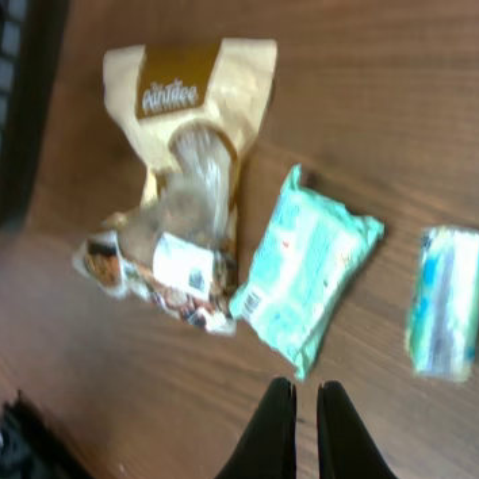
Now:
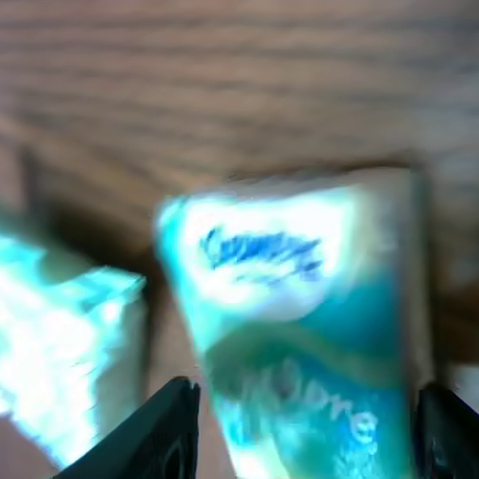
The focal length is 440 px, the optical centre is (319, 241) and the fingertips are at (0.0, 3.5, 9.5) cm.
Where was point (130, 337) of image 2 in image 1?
[363, 257]
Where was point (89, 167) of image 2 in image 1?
[352, 184]
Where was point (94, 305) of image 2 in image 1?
[362, 231]
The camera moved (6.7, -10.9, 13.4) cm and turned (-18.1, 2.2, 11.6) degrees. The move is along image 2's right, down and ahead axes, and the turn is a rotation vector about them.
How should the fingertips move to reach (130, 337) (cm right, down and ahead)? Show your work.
Match in image 1: (363, 257)
Lens distortion: small
With the camera's turn undone = (363, 257) rotated by (18.1, -2.2, -11.6) degrees = (335, 108)
Disparity in y = 108 - 337 = -229 px
Pixels from centre = 108 - 241 = -133 px
Depth = (focal length · move down - pixels from centre · move ahead) / disparity = (440 · (-10.9) - (-133) · 13.4) / (-229) = (-4796 - (-1782.2)) / (-229) = -3013.8 / (-229) = 13.2 cm
Right of the camera = (x - centre x) · depth / focal length = (130 - 319) · 13.2 / 440 = -5.7 cm
Down from the camera = (y - centre y) · depth / focal length = (337 - 241) · 13.2 / 440 = 2.9 cm
From the fingertips = (right, down, depth) - fingertips = (-5.7, 2.9, 13.2) - (0.0, 3.5, 9.5) = (-5.7, -0.6, 3.7) cm
If I closed now, would that point be between the fingertips? no
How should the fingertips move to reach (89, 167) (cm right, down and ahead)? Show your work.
Match in image 1: (352, 184)
Lens distortion: small
With the camera's turn undone = (352, 184) rotated by (18.1, -2.2, -11.6) degrees = (309, 28)
Disparity in x = 309 - 89 = 220 px
Pixels from centre = 309 - 319 = -10 px
Depth = (focal length · move right - pixels from centre · move ahead) / disparity = (440 · 6.7 - (-10) · 13.4) / 220 = (2948 - (-134)) / 220 = 3082 / 220 = 14.0 cm
Right of the camera = (x - centre x) · depth / focal length = (89 - 319) · 14.0 / 440 = -7.3 cm
Down from the camera = (y - centre y) · depth / focal length = (167 - 241) · 14.0 / 440 = -2.4 cm
From the fingertips = (right, down, depth) - fingertips = (-7.3, -2.4, 14.0) - (0.0, 3.5, 9.5) = (-7.3, -5.9, 4.5) cm
If I closed now, would that point be between the fingertips? no
